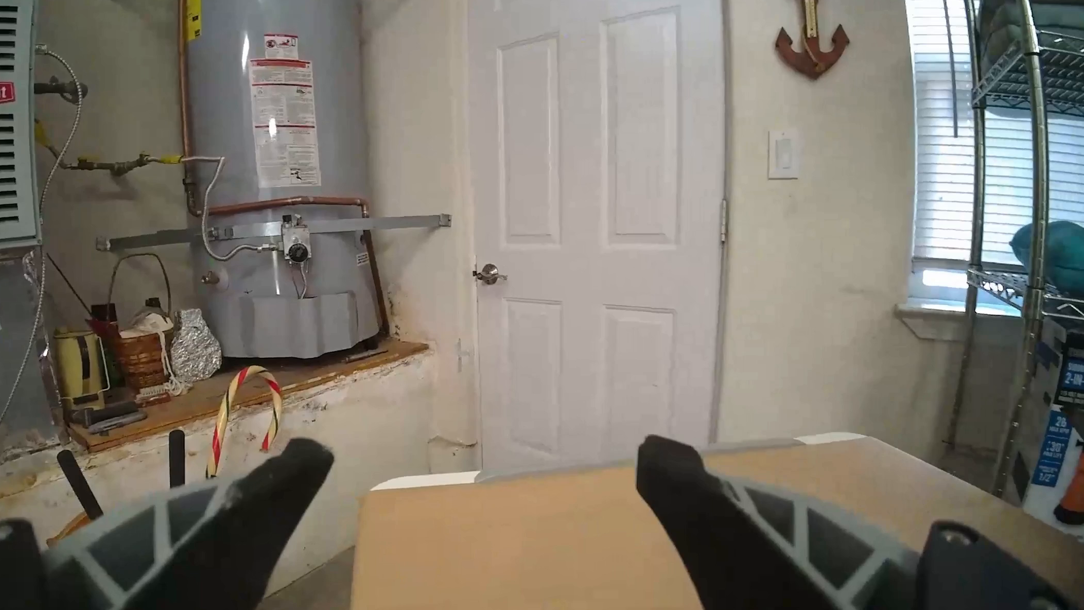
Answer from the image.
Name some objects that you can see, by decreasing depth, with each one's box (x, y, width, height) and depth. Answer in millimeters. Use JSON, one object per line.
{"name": "wicker basket", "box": [112, 332, 58, 72], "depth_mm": 1308}
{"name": "white light switch", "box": [768, 131, 32, 48], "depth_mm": 1102}

